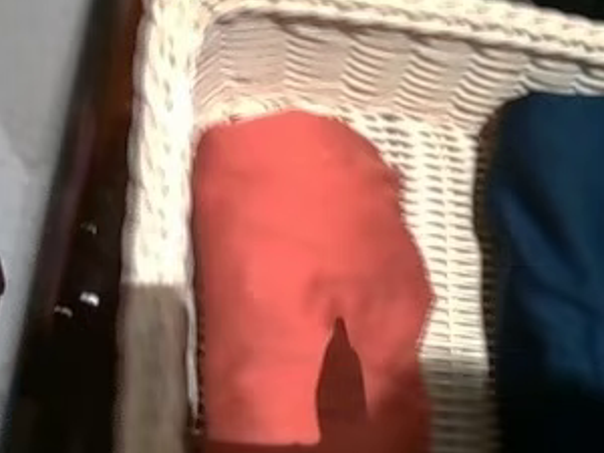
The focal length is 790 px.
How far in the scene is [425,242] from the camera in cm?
34.4

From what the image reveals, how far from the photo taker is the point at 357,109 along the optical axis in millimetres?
335

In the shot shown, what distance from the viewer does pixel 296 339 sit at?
0.26 m

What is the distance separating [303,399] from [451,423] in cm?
10.0

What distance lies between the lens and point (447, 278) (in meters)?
0.34

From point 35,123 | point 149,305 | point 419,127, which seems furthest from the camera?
point 35,123

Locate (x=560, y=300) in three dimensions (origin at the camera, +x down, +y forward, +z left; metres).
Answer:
(0.029, 0.316, -0.100)

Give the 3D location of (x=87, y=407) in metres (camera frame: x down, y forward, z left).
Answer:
(0.064, 0.276, 0.076)

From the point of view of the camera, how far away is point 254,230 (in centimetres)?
26.2

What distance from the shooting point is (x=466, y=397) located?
1.105 ft

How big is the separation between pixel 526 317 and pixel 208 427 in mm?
137

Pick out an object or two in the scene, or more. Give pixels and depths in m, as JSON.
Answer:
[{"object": "dark brown wooden stand", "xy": [75, 323], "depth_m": 0.284}, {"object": "red-orange roll", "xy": [305, 323], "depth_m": 0.260}]

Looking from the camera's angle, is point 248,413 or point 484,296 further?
point 484,296

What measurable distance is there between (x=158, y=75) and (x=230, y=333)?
89mm

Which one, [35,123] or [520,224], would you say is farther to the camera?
[35,123]

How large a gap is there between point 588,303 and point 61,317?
0.658 feet

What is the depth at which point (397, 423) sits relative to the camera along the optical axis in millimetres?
273

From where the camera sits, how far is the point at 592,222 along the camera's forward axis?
12.54 inches
